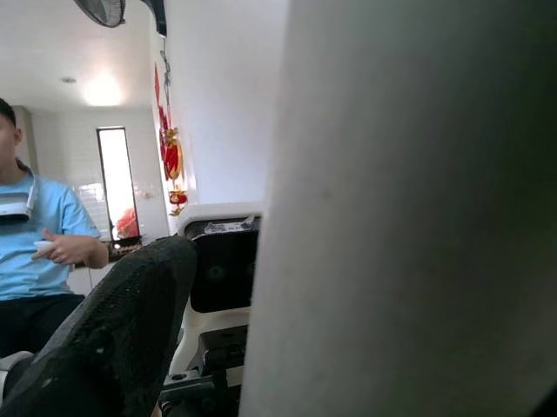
quick q: the spot at pixel <194, 232> farther from cam than the spot at pixel <505, 120>?
Options: Yes | No
Yes
Give me the depth of the spot at pixel <144, 312>.
Options: 7 centimeters | 3 centimeters
7 centimeters
what depth is the spot at pixel <301, 311> at
Options: 2 centimeters | 3 centimeters | 6 centimeters
6 centimeters
3 centimeters — is the spot at pixel <463, 296> closer than that to the camera?
Options: No | Yes
No
Measure how far the spot at pixel <194, 232> and the spot at pixel <144, 312> are from each other.
Options: 3 centimeters | 9 centimeters | 5 centimeters
5 centimeters
